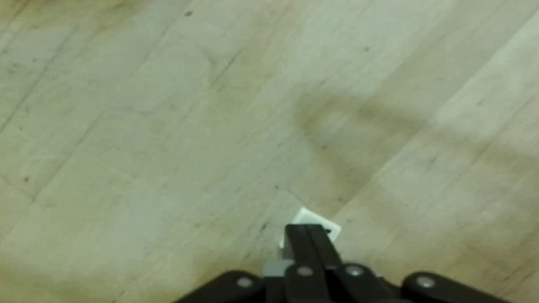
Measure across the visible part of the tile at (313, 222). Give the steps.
Real size ≈ 2.0 cm
Endpoints: (296, 214), (339, 234)
Size in the image = √((339 − 296)² + (234 − 214)²) = 47 px
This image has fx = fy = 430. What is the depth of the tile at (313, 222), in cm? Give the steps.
Distance = focal length × real size / size in the image = 430 × 2.0 / 47 = 18.3 cm
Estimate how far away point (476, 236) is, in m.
0.18
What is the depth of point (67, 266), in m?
0.17
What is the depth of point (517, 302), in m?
0.19
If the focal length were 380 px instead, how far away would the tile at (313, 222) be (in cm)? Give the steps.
Distance = focal length × real size / size in the image = 380 × 2.0 / 47 = 16.2 cm
